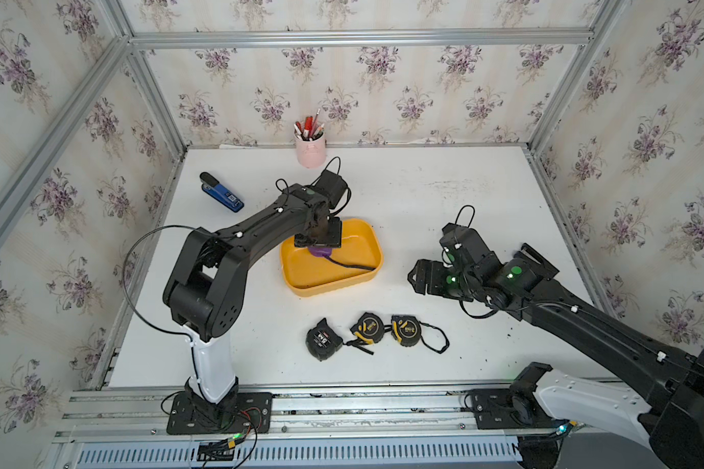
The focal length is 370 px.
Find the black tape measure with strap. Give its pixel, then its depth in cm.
(322, 342), 80.0 cm
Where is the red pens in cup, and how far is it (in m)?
(310, 131), 1.140 m
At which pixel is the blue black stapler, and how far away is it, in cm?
(211, 186), 106.8 cm
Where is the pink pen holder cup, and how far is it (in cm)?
(311, 153), 112.1 cm
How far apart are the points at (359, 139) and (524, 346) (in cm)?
75.4
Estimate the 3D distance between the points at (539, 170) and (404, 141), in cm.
45.3
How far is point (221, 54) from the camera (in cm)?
102.4
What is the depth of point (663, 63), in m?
0.79
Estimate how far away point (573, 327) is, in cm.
49.6
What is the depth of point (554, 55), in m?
1.03
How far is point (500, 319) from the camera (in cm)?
87.3
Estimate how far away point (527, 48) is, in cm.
102.3
